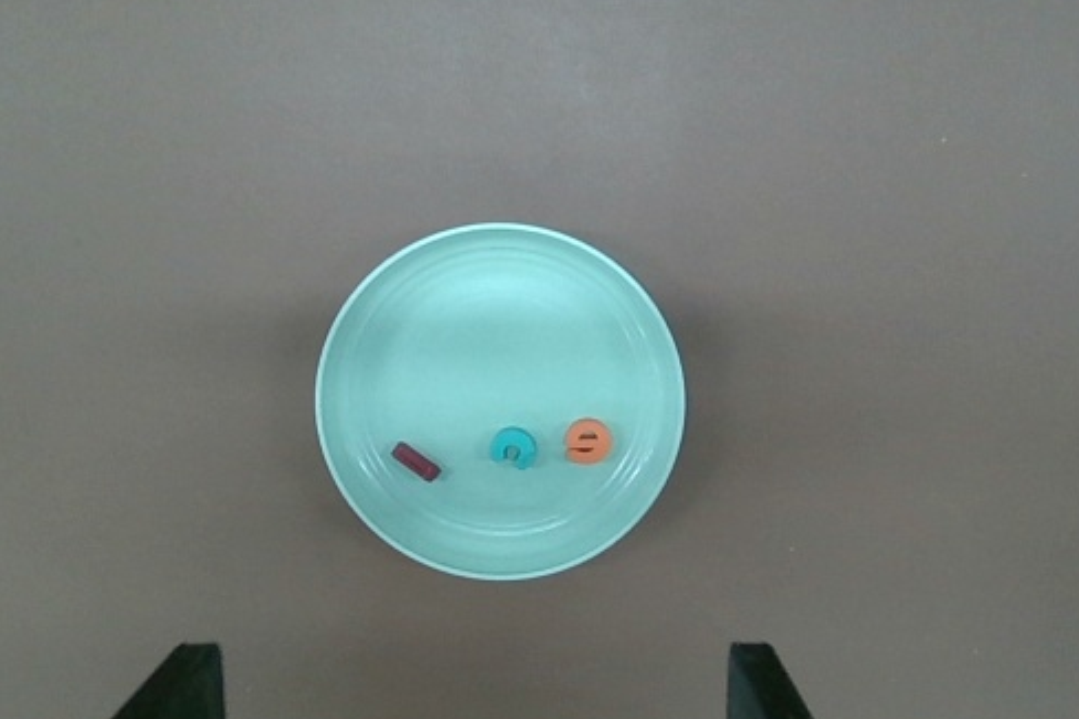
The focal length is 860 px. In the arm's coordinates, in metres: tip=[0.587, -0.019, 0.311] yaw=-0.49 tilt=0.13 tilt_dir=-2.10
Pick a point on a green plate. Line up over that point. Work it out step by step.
Green plate: pixel (488, 329)
Going straight down, the gripper lands at: (515, 327)
Error right in the picture ~ -0.014 m
Error up in the picture ~ -0.001 m
Picture right, in the arm's axes = (cos(yaw), sin(yaw)) = (cos(-0.49), sin(-0.49)) = (0.882, -0.471)
Picture up, in the arm's axes = (-sin(yaw), cos(yaw)) = (0.471, 0.882)
Move = error right * picture right + error up * picture up = -0.014 * (0.882, -0.471) + (-0.001) * (0.471, 0.882) = (-0.013, 0.006) m
Goal = tip + move = (0.587, -0.019) + (-0.013, 0.006) = (0.574, -0.013) m
Length of the move = sqrt((-0.013)**2 + 0.006**2) = 0.014 m
Lined up already (within 0.02 m)? 0.014 < 0.02, so yes
